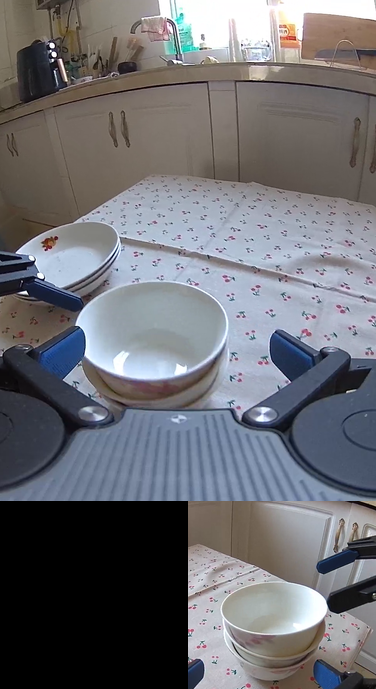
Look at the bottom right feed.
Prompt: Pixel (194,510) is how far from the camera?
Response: 72.6 cm

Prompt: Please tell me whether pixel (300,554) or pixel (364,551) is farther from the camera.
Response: pixel (300,554)

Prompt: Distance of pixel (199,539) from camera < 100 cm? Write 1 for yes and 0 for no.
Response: 1

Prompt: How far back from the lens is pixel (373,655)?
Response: 74.3 cm

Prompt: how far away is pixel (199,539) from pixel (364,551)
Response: 84.7 cm

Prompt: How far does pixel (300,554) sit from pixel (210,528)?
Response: 48.6 cm

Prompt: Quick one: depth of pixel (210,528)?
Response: 85.2 cm

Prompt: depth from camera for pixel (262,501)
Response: 79.4 cm

